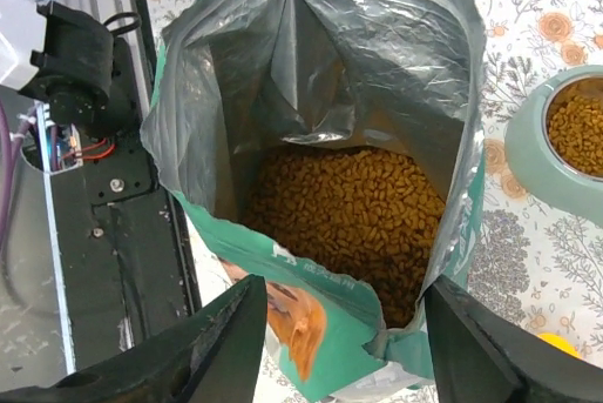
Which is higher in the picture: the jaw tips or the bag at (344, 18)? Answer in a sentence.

In the picture, the bag at (344, 18) appears higher than the jaw tips.

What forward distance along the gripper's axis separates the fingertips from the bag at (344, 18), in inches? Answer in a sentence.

The gripper's remaining advance to be level with the bag at (344, 18) is 4.7 in.

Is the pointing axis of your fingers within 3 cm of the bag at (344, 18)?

Yes

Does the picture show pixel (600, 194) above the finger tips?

Yes.

